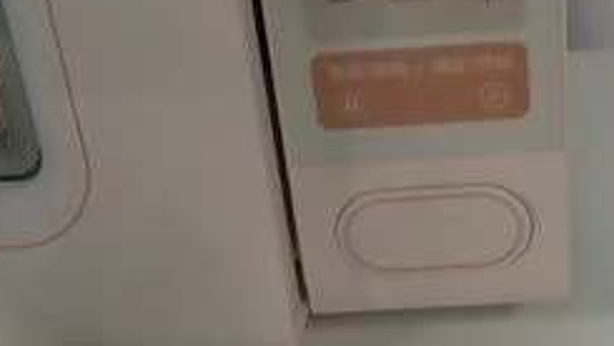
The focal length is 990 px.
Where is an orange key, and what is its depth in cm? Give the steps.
Location: (417, 89)
Edge pixels: (315, 94), (528, 78)
Apparent size = sqrt((528 - 315)^2 + (94 - 78)^2) = 214 px
Actual size ≈ 5.9 cm
Distance = focal length * actual size / apparent size = 990 * 5.9 / 214 = 27.3 cm
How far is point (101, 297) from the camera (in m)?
0.306
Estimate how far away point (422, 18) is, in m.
0.264
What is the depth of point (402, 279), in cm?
30.0
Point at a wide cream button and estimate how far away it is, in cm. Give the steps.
Location: (432, 234)
Edge pixels: (336, 232), (532, 223)
Apparent size = sqrt((532 - 336)^2 + (232 - 223)^2) = 196 px
Actual size ≈ 5.8 cm
Distance = focal length * actual size / apparent size = 990 * 5.8 / 196 = 29.3 cm
